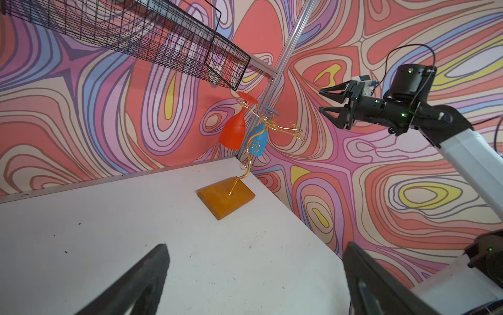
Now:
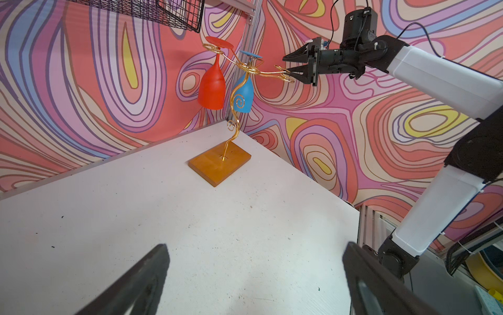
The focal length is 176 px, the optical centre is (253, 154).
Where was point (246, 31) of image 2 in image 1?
[266, 88]
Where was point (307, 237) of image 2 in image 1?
[301, 290]
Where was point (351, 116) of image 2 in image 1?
[351, 176]
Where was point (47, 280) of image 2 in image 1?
[54, 285]
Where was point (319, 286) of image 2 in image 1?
out of view
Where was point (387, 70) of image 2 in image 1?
moved
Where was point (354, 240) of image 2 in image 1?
[348, 302]
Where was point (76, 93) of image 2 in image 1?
[121, 116]
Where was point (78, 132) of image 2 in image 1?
[111, 148]
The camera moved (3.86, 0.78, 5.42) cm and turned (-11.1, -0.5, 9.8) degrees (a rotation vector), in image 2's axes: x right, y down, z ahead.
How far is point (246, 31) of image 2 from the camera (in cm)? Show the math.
In image 1: (266, 88)
Lens distortion: small, but non-square pixels can throw off triangulation
Depth ~ 73.8 cm
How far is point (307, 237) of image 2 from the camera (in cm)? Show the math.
In image 1: (301, 290)
Lens distortion: small, but non-square pixels can throw off triangulation
Depth ~ 51.6 cm
